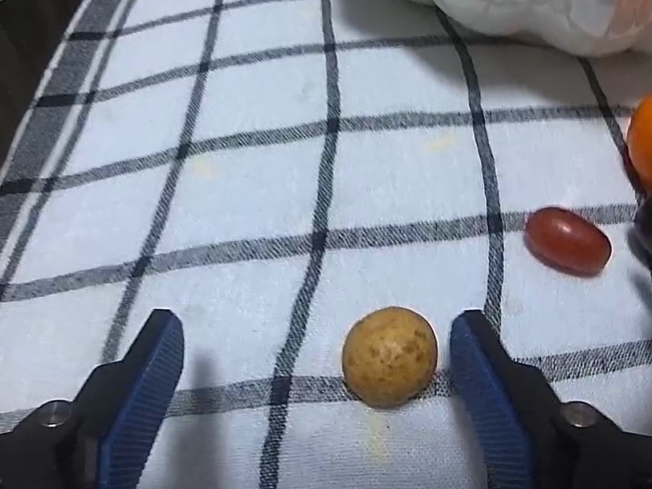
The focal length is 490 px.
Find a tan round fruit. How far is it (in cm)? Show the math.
Position in the image: (389, 354)
Edge pixels: (340, 357), (438, 357)
Apparent size = 438 − 340 = 98 px
Real size ≈ 2.5 cm
Depth = focal length × real size ÷ apparent size = 490 × 2.5 ÷ 98 = 12.5 cm
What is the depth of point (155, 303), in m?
0.15
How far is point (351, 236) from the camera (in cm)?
16.4
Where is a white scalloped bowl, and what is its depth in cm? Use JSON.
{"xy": [562, 22], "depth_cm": 16.5}
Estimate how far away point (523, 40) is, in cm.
21.4
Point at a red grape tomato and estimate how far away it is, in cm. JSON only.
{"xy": [569, 238], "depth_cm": 14.0}
